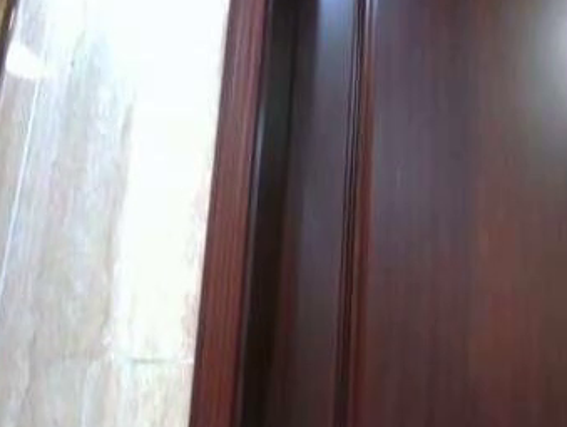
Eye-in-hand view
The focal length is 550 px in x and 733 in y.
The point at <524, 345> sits 81 centimetres from the camera.
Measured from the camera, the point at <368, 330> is 92 centimetres away.
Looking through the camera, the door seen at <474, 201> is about 90 centimetres away.
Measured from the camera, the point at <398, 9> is 106 centimetres away.
